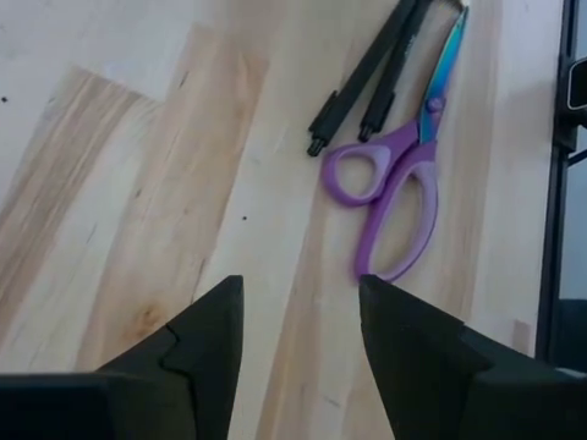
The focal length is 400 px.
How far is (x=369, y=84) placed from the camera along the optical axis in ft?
0.79

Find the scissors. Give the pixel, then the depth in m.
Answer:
(398, 208), 0.238 m

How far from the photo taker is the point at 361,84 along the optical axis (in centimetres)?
23.2

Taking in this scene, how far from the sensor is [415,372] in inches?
2.95

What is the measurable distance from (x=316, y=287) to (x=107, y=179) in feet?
0.37

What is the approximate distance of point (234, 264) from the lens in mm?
188

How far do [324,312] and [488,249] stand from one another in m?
0.13

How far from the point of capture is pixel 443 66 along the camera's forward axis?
10.39 inches

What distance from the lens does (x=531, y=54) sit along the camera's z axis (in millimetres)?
320

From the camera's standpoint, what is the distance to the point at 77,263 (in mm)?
157

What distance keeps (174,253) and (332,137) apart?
0.10 m

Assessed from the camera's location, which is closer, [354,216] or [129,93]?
[129,93]

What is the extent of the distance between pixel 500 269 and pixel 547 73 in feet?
0.56

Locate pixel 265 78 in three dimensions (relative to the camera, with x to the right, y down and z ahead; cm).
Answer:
(-1.5, -7.5, 20.9)

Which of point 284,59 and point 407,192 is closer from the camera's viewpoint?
point 284,59

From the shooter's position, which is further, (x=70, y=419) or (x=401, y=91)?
(x=401, y=91)

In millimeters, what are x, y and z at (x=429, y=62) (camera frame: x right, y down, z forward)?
(89, -103, 267)

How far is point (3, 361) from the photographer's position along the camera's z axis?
14.2 cm
